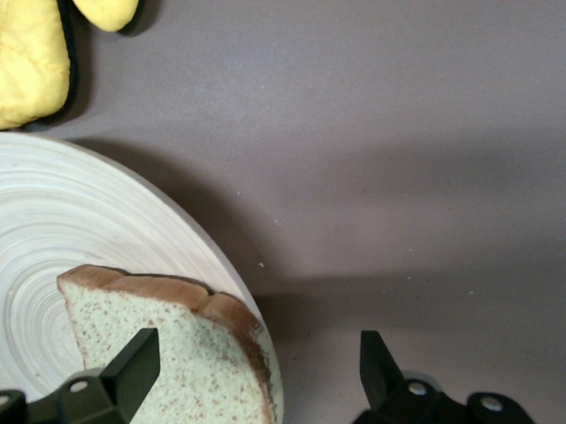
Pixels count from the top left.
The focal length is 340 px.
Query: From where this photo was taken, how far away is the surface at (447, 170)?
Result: About 18 cm from the camera.
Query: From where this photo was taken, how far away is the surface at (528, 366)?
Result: About 19 cm from the camera.
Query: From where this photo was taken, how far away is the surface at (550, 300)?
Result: About 18 cm from the camera.
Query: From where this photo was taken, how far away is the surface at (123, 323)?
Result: About 19 cm from the camera.
